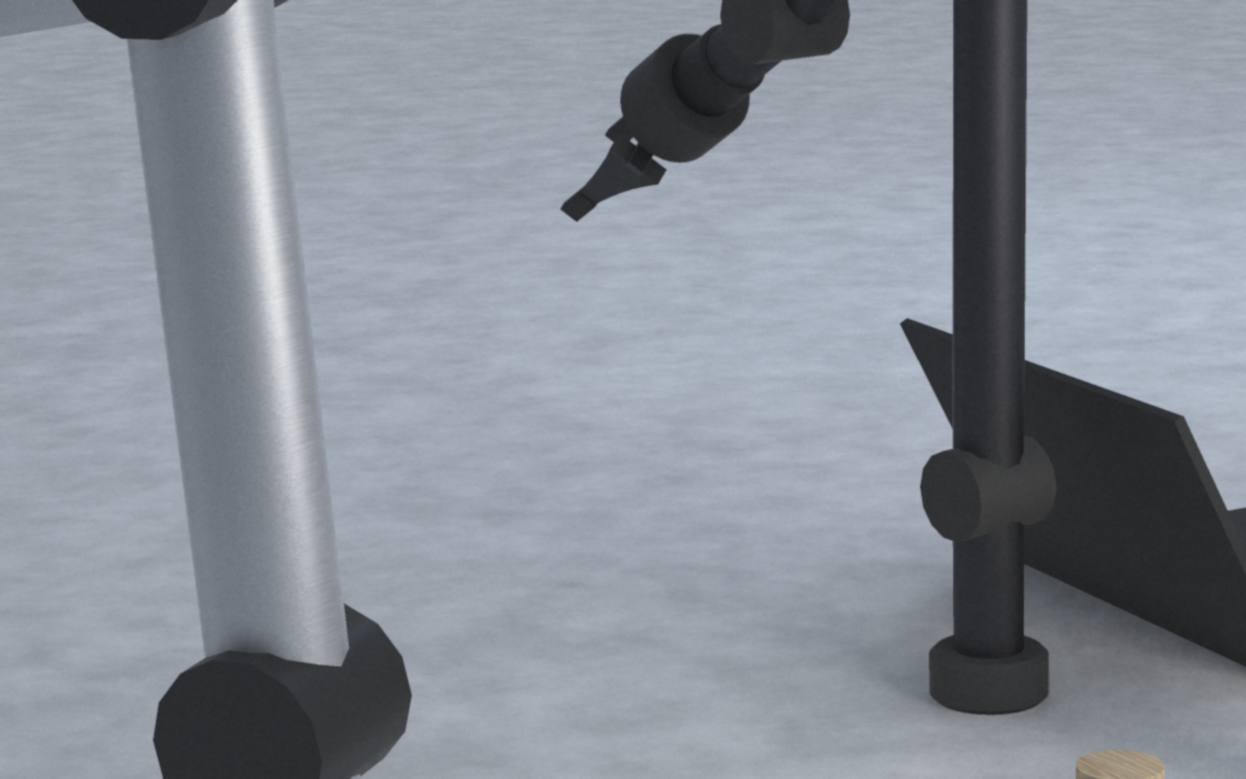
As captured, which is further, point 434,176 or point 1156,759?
point 434,176

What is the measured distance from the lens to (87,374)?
10.243 feet

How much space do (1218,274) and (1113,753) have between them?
5.408ft

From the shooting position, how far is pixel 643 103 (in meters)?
2.229

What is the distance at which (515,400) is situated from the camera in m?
2.955

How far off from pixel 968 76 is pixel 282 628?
1.991ft

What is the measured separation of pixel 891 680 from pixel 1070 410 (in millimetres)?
223

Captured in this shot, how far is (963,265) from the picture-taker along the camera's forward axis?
6.568ft

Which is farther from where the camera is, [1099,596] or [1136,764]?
[1099,596]

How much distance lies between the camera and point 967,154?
198.2 centimetres

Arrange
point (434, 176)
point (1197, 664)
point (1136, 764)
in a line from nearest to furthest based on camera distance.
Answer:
point (1136, 764) < point (1197, 664) < point (434, 176)

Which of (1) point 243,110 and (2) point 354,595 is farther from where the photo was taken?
(2) point 354,595

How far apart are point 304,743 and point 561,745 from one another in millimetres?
407

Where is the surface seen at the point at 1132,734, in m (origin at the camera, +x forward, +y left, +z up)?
(2.008, -0.332, -0.225)

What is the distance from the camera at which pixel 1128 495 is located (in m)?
2.128

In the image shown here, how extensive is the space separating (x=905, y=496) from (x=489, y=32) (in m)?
3.350

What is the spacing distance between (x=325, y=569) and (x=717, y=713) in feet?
1.567

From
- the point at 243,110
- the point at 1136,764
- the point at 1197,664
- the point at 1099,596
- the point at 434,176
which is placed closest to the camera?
the point at 243,110

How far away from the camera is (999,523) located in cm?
203.0

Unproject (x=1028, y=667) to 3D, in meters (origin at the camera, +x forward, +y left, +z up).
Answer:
(2.048, -0.269, -0.185)

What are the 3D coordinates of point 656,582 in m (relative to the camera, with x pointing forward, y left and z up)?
(2.366, -0.026, -0.148)

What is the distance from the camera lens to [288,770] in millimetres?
1647

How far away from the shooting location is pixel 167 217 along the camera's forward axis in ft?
5.305
